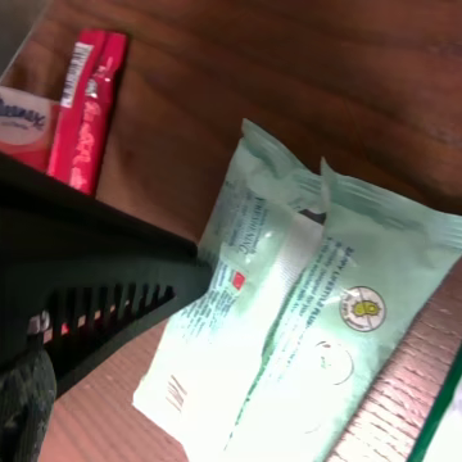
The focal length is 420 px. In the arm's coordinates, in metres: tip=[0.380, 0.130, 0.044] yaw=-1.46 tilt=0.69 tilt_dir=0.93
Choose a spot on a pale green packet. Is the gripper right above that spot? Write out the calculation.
Pale green packet: pixel (394, 243)
Where the gripper would land: (315, 347)
Error right in the image: about 0.023 m
Error up in the image: about 0.032 m
Image right, in the arm's axes = (cos(yaw), sin(yaw)) = (cos(-1.46), sin(-1.46)) = (0.111, -0.994)
Image up, in the arm's axes = (-sin(yaw), cos(yaw)) = (0.994, 0.111)
Move = error right * image right + error up * image up = 0.023 * (0.111, -0.994) + 0.032 * (0.994, 0.111) = (0.034, -0.019) m
New position = tip + move = (0.380, 0.130) + (0.034, -0.019) = (0.414, 0.111) m
Length of the move = sqrt(0.034^2 + (-0.019)^2) = 0.039 m
Lined up (within 0.02 m)? 0.039 >= 0.02, so no
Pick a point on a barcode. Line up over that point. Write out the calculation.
Barcode: pixel (84, 49)
Where the gripper would land: (315, 347)
Error right in the image: about -0.126 m
Error up in the image: about 0.125 m
Image right, in the arm's axes = (cos(yaw), sin(yaw)) = (cos(-1.46), sin(-1.46)) = (0.111, -0.994)
Image up, in the arm's axes = (-sin(yaw), cos(yaw)) = (0.994, 0.111)
Move = error right * image right + error up * image up = -0.126 * (0.111, -0.994) + 0.125 * (0.994, 0.111) = (0.110, 0.139) m
New position = tip + move = (0.380, 0.130) + (0.110, 0.139) = (0.490, 0.269) m
Length of the move = sqrt(0.110^2 + 0.139^2) = 0.177 m
Lined up before the move (within 0.02 m)? 0.177 >= 0.02, so no
